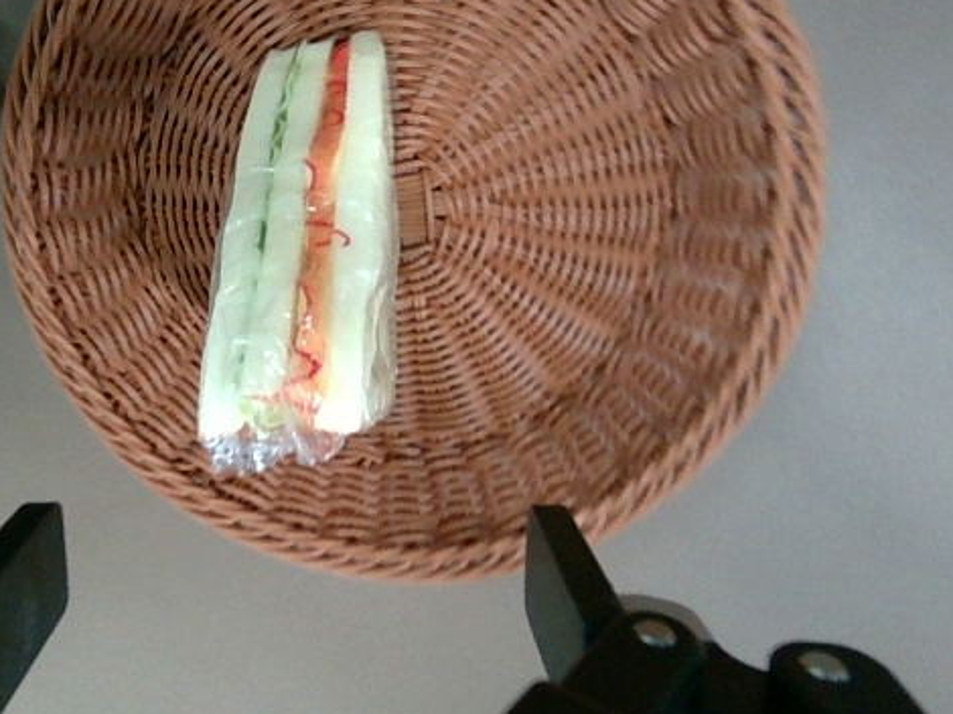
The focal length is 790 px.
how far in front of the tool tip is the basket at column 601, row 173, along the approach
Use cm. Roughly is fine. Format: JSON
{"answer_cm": 16}
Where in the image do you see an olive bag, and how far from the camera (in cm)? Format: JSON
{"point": null, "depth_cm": null}
